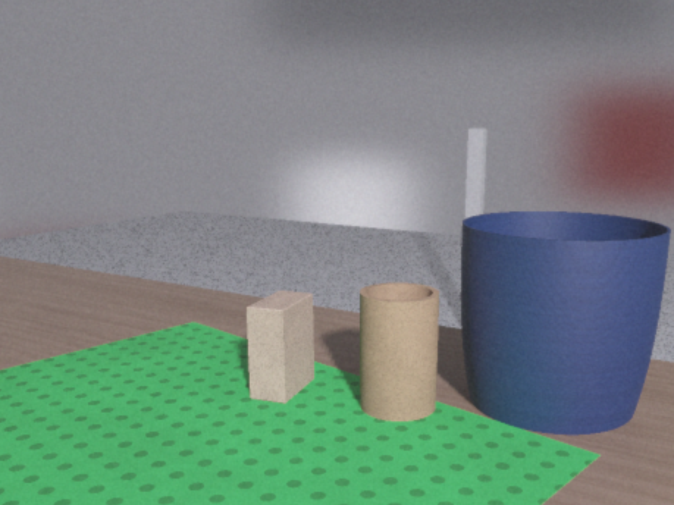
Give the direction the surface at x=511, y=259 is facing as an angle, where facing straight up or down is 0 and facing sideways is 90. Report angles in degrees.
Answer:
90
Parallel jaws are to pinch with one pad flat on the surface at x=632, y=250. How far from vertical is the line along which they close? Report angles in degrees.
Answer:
90
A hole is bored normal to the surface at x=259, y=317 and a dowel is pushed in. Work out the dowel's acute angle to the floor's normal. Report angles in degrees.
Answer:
90
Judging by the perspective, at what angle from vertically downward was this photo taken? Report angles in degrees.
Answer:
79
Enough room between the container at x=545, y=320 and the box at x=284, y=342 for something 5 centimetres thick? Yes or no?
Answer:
Yes
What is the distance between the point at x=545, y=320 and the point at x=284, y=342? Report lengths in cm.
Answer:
16
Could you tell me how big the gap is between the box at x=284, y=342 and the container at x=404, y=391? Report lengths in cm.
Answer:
4
